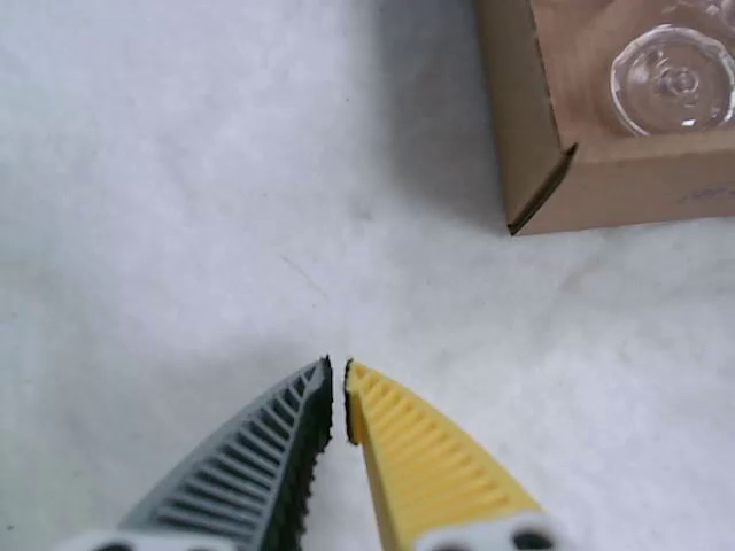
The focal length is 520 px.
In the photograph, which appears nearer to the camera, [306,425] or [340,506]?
[306,425]

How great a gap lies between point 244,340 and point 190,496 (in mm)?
101

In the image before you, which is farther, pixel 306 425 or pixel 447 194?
pixel 447 194

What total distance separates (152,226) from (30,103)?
0.075 meters

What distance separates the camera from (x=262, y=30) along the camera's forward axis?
21.0 centimetres

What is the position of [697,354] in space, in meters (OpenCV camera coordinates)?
(0.111, 0.026, 0.175)

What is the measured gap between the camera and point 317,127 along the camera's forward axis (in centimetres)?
20.0

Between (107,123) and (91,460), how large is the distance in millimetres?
127

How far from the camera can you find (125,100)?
0.678ft

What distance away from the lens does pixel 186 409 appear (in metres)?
0.181

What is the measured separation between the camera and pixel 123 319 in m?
0.189

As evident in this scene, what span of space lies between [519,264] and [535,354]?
0.032 meters

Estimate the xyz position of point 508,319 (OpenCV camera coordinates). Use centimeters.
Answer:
(4.8, 1.5, 18.0)

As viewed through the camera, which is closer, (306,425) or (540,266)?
(306,425)

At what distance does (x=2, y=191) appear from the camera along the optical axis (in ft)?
0.661

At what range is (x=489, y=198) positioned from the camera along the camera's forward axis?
0.189 m

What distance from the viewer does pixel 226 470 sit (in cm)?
9.5

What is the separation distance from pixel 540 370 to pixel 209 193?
5.36 inches

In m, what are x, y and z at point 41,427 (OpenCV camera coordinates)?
(-0.115, 0.053, 0.182)

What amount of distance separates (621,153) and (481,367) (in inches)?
3.51

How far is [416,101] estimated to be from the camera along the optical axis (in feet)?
0.654
